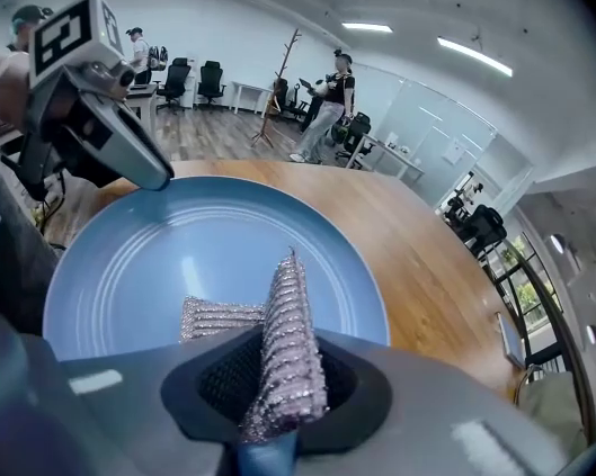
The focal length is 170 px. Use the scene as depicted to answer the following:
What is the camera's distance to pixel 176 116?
2221mm

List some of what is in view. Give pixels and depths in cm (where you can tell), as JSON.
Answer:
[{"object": "scrubber", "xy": [287, 332]}, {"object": "plate", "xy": [165, 253], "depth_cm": 12.0}]

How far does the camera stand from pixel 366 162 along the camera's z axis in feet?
11.358

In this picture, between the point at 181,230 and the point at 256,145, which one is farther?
the point at 256,145

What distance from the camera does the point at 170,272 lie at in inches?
4.48

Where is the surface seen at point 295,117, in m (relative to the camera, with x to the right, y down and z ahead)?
(0.004, -3.350, 4.208)

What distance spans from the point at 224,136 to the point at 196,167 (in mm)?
2540

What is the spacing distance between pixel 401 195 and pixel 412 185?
326.8 centimetres

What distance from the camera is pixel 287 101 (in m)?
3.888

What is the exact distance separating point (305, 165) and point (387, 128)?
158.28 inches

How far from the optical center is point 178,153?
1.501 meters

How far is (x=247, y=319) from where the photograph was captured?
10.9 centimetres

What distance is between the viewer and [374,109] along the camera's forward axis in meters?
3.196

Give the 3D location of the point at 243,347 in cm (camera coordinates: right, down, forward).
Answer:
(-2.8, 5.8, 7.8)

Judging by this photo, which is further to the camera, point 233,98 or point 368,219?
point 233,98

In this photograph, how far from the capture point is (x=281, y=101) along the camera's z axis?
12.168 ft

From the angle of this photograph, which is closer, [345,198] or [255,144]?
[345,198]

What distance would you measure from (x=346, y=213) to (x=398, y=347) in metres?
0.211
